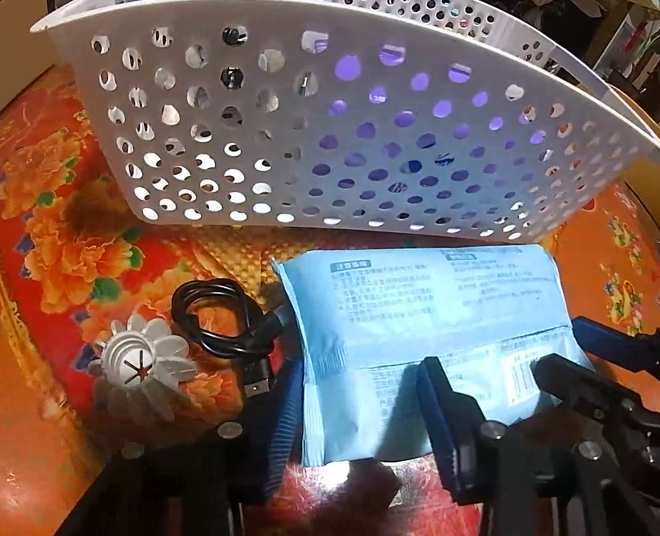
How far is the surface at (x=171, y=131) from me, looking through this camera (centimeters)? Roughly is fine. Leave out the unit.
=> 11
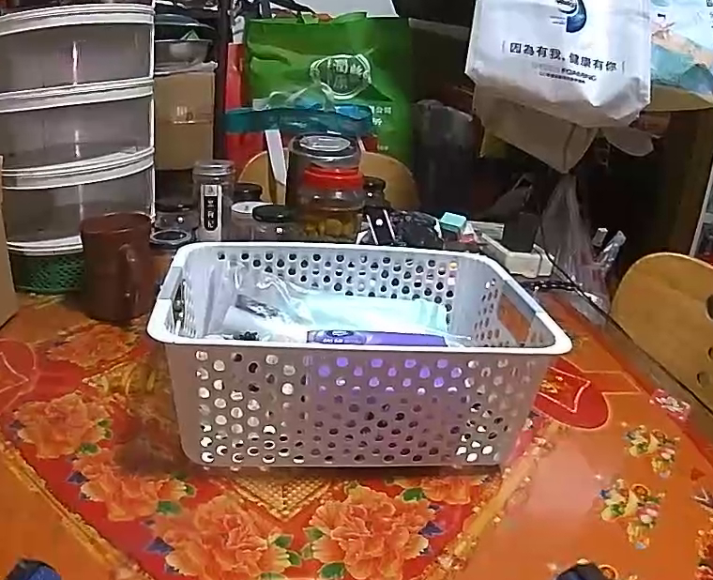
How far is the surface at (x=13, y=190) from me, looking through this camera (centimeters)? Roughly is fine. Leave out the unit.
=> 63
